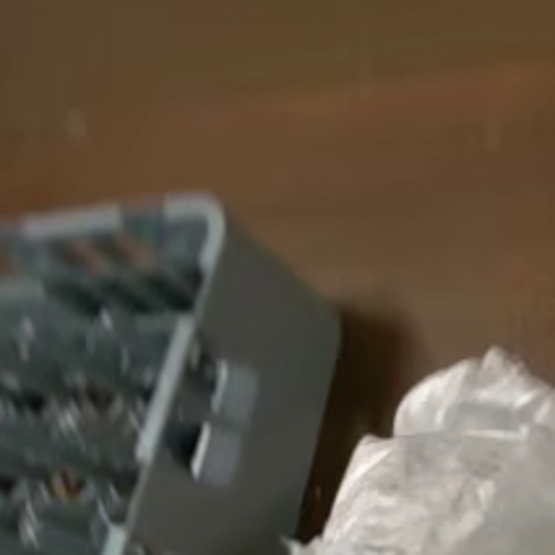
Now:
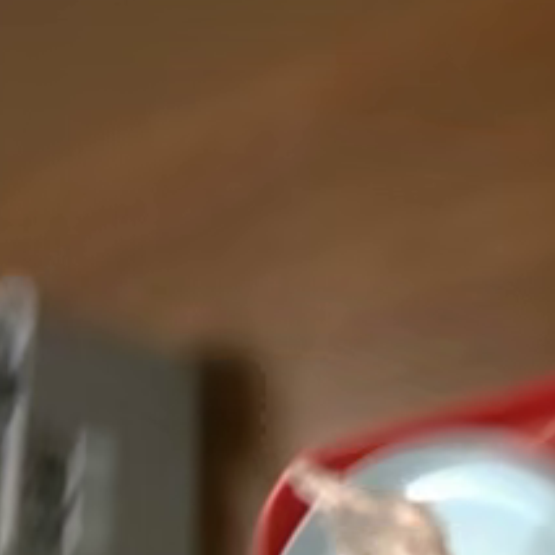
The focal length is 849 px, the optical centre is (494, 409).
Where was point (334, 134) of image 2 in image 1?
[536, 141]
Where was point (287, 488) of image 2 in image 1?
hidden
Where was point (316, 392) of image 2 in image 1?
hidden
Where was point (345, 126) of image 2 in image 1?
[548, 137]
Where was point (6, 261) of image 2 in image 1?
[157, 178]
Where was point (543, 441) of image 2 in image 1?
out of view
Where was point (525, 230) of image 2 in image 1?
out of view
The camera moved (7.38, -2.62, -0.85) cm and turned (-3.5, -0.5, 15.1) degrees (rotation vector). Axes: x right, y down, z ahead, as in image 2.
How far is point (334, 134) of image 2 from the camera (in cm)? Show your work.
Match in image 1: (536, 141)
Lens distortion: small
Without the rotation = (536, 141) rotated by (3.5, 0.5, -15.1) degrees = (465, 81)
Disparity in x = 465 - 334 = 131 px
Pixels from centre = 465 - 494 = -29 px
Depth = (focal length * move right - pixels from centre * move ahead) / disparity = (849 * 7.38 - (-29) * (-0.85)) / 131 = (6265.62 - 24.65) / 131 = 6240.97 / 131 = 47.6 cm
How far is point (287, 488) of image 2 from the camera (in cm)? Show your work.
Match in image 1: hidden, so can't triangulate
Depth by eye: about 41.3 cm
